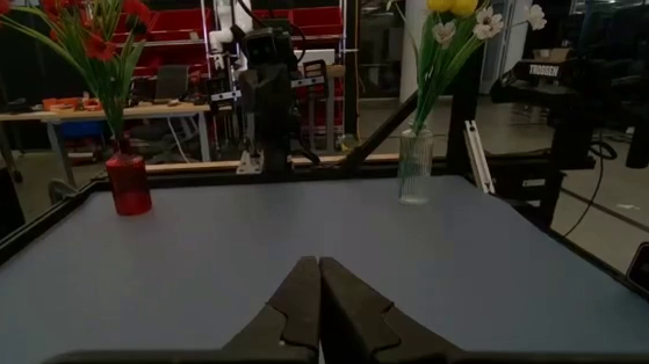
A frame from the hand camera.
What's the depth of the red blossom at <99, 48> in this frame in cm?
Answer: 43.5 cm
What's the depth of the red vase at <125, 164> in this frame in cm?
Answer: 59.7 cm
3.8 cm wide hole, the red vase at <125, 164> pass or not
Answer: No
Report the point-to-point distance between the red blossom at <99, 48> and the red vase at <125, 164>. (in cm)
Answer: 20.2 cm
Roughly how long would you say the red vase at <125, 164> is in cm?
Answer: 11.0 cm
